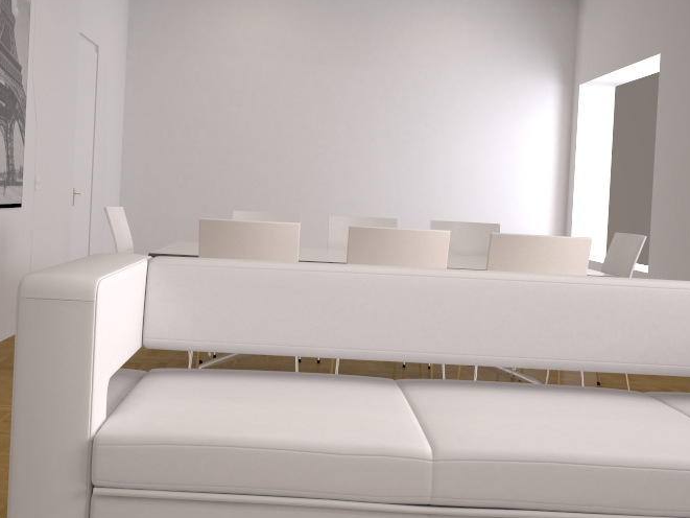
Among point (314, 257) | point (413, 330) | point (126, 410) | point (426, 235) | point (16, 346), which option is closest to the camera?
point (16, 346)

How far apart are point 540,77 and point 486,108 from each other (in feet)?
2.31

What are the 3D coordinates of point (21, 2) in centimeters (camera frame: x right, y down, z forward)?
(-213, -168, 589)

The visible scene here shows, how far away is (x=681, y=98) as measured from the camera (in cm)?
777

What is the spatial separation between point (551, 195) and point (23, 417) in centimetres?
942

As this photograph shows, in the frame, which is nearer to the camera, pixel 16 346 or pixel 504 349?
pixel 16 346

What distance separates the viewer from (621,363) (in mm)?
2709

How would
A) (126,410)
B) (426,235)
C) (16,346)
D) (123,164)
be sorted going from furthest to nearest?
(123,164)
(426,235)
(126,410)
(16,346)

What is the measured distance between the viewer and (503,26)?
421 inches

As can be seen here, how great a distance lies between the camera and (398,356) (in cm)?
268

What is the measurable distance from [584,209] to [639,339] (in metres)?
8.19

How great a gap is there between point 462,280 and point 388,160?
8112 mm

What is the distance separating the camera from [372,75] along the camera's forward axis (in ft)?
35.0

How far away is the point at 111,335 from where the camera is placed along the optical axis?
2.18 meters

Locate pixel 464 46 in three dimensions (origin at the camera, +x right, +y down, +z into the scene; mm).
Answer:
(1373, -2454, 10683)

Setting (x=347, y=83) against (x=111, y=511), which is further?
(x=347, y=83)

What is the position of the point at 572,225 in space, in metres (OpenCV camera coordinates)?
(2.57, -0.39, 10.66)

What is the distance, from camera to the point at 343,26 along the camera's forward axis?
34.8ft

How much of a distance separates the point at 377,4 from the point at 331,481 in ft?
30.2

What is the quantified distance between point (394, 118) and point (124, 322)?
8612mm

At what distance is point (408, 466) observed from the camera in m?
2.06

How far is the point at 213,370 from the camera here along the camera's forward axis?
278 centimetres
